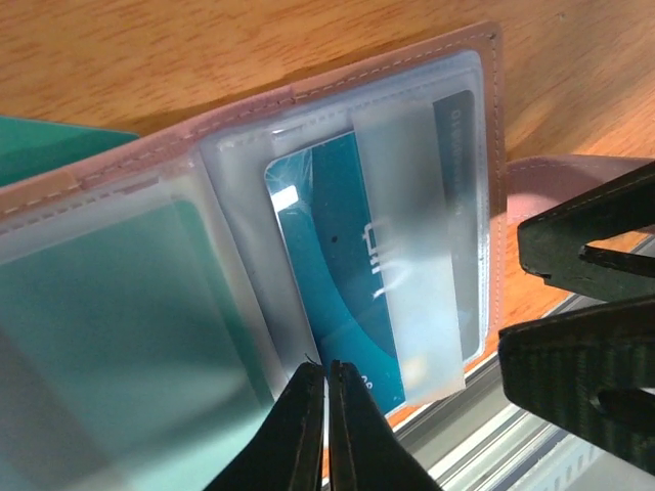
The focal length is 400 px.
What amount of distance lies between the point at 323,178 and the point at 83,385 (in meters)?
0.060

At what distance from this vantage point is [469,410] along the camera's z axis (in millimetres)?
187

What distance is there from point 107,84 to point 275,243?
1.60 inches

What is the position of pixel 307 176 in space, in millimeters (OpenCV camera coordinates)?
(-3, -13, 79)

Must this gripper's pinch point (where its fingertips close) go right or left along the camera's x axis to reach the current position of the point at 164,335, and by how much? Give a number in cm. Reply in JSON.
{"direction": "left", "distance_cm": 3.2}

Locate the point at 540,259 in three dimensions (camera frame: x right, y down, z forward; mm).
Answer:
(58, 4, 106)

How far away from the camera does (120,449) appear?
8.3cm

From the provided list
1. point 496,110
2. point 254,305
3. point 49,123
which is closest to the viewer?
point 49,123

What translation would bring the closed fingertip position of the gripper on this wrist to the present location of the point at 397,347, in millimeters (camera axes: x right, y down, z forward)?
(20, -5, 16)

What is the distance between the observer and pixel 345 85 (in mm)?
87

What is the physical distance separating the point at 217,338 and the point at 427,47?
0.082 meters

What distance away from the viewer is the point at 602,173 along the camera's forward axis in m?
0.108

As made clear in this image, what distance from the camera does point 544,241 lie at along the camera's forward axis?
103mm

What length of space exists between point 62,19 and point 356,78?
5.4 centimetres

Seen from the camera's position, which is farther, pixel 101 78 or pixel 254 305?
pixel 254 305

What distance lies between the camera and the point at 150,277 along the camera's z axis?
0.073 meters

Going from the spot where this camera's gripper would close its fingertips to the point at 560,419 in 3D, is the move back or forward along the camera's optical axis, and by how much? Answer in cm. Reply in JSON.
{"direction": "back", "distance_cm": 2.8}

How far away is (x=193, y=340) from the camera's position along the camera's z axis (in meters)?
0.082

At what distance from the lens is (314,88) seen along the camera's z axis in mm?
84

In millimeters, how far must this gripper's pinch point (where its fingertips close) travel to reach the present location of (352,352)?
12

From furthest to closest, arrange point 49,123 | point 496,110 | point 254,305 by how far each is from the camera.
point 496,110 > point 254,305 > point 49,123

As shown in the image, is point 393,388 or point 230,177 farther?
point 393,388

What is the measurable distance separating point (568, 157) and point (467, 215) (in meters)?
0.042

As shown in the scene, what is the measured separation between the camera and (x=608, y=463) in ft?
0.912

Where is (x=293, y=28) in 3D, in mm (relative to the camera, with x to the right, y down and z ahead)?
(-6, -42, 78)

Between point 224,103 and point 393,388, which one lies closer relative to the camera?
point 224,103

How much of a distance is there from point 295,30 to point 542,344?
0.073 m
